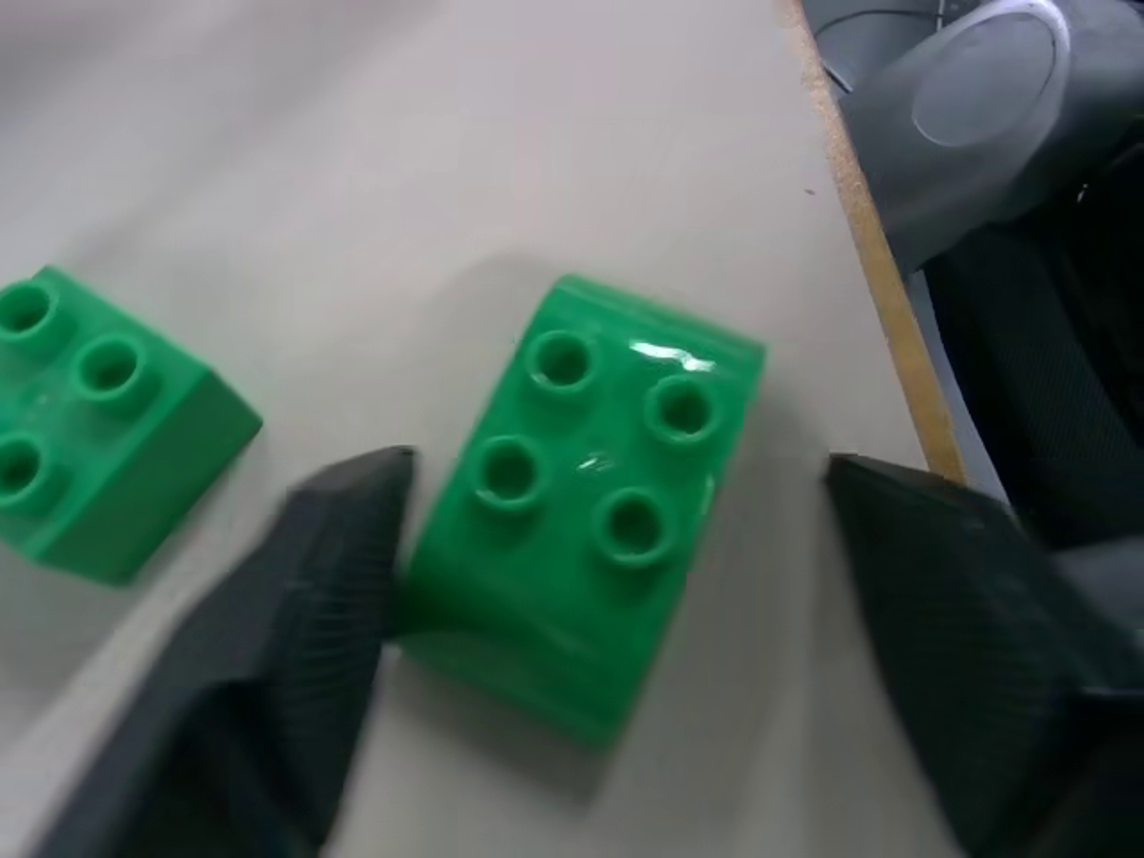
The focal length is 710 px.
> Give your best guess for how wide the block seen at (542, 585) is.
1.2 inches
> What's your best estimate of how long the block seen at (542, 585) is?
2.1 inches
